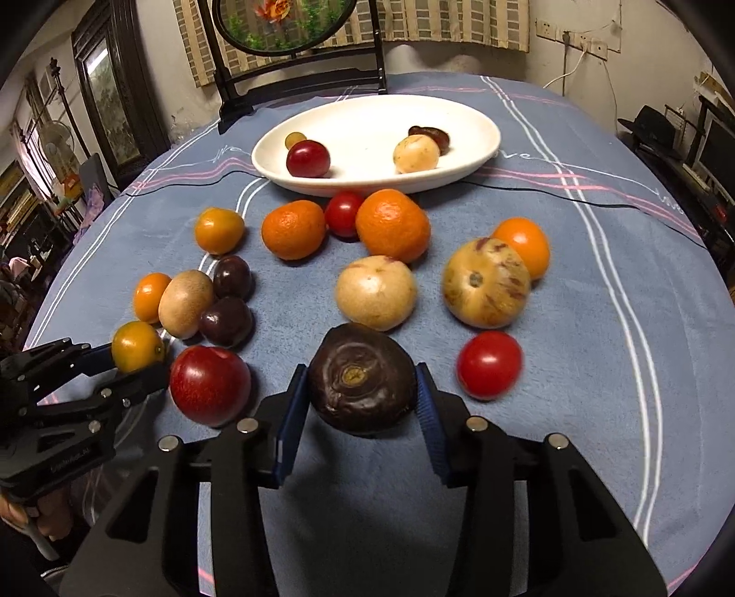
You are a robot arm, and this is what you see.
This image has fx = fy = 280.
How wide is the dark wrinkled fruit at (361, 372) where the fingers would close on it? No need to be exact.
=> approx. 5 cm
Figure out whether the black stand at (235, 104) or the red tomato at (491, 361) is nearer the camera.
=> the red tomato
Given the dark wrinkled fruit at (361, 372) and the plate, return the one closer to the camera.
=> the dark wrinkled fruit
Using depth, how far is the dark wrinkled fruit at (361, 372) from the plate at (361, 131)? No need to be exact.
=> approx. 31 cm
